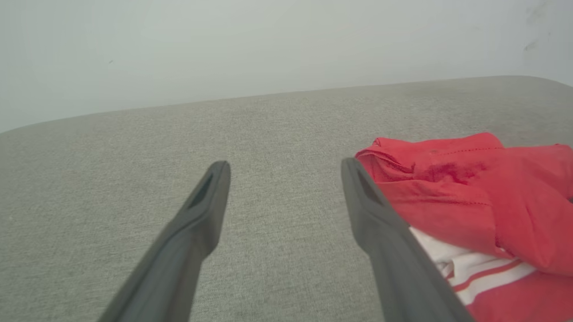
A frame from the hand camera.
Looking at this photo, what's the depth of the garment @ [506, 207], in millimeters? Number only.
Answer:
184
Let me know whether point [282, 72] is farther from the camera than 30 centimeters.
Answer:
Yep
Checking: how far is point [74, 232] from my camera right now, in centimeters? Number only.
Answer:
24.3
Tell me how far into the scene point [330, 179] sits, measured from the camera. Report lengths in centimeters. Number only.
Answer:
28.4
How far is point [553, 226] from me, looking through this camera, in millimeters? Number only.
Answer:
183
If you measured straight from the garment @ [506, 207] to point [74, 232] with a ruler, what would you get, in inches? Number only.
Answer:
13.3
